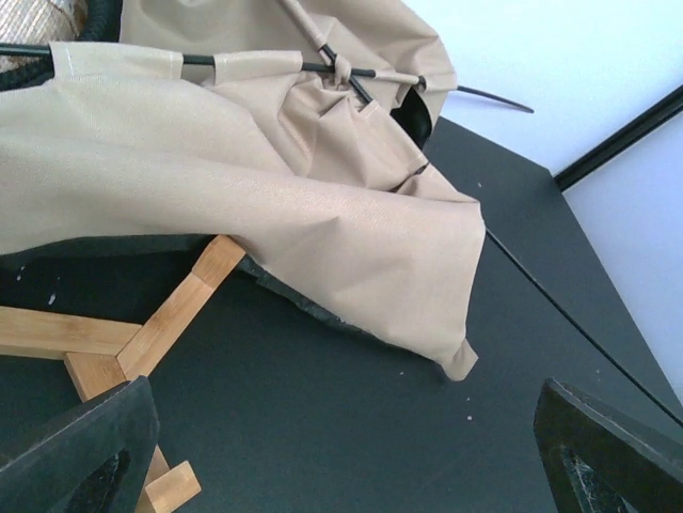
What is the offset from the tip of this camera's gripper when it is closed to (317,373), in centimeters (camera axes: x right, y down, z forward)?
(-1.9, 5.0, 21.2)

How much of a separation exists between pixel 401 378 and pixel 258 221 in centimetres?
19.1

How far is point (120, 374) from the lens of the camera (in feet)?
0.73

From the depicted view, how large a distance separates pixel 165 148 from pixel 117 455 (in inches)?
7.83

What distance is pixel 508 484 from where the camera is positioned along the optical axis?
358mm

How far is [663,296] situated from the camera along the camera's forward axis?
73.5cm

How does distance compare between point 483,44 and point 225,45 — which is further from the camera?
point 483,44

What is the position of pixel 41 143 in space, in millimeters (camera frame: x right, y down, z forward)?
(-132, -51, 181)

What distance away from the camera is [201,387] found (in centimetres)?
25.6

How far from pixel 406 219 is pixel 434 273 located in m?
0.06

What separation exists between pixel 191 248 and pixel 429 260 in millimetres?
168

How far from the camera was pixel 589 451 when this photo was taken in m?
0.07

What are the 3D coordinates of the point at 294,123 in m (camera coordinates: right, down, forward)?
(-0.039, -0.108, 0.334)

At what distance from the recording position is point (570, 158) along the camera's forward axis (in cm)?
86.5

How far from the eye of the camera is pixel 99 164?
0.19 meters

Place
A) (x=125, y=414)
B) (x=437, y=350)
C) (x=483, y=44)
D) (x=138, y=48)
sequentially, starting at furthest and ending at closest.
(x=483, y=44)
(x=437, y=350)
(x=138, y=48)
(x=125, y=414)

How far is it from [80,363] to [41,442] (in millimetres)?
177

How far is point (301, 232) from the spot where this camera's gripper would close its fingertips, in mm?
169

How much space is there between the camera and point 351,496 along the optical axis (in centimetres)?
27.4

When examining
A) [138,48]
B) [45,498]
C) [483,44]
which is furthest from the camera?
[483,44]

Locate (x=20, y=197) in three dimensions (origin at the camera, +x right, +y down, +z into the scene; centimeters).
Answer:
(-14.5, -2.8, 18.7)

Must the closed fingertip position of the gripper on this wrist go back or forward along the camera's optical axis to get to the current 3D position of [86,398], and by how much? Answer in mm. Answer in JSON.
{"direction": "forward", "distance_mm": 113}

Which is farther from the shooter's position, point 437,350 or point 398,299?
point 437,350

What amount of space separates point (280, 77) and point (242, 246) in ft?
0.45

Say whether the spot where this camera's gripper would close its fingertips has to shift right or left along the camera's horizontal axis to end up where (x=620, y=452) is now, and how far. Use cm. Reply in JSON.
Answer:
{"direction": "right", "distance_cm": 4.4}

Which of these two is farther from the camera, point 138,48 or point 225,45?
point 225,45

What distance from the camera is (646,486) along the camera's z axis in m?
0.06
